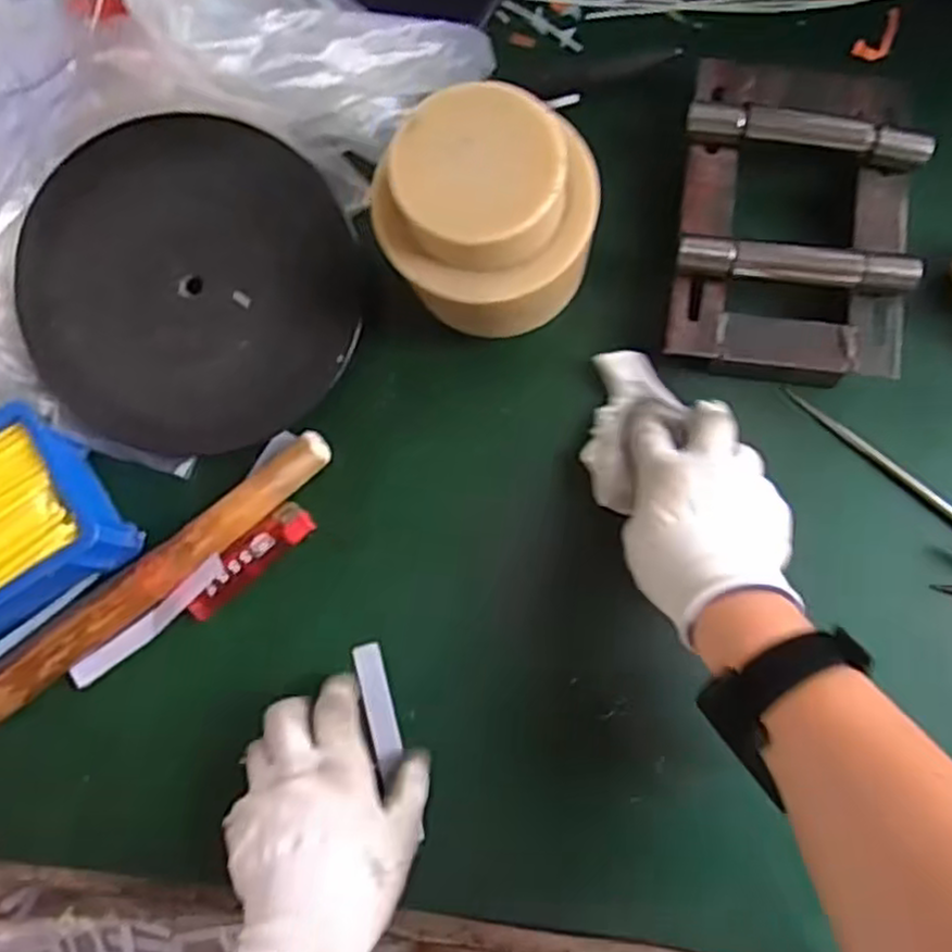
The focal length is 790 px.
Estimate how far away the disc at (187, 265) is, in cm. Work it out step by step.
Edge pixels: (13, 285), (364, 285)
Physical size ~ 21.0 cm
Apparent size = 364 - 13 = 351 px
Depth = focal length * physical size / apparent size = 790 * 21.0 / 351 = 47.3 cm
